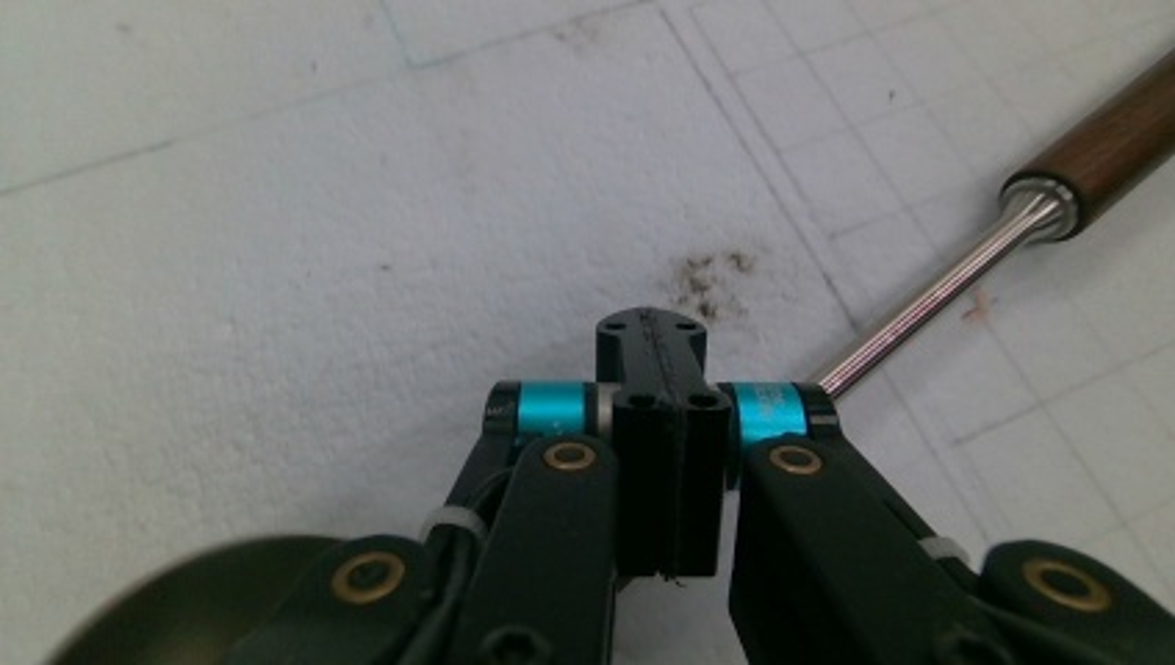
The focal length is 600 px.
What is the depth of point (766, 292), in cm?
12.3
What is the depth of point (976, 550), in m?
0.105
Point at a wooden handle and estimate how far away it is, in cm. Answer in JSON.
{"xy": [1107, 153], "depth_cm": 11.8}
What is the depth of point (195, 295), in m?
0.120
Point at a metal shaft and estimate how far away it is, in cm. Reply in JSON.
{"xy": [1037, 217], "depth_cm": 11.7}
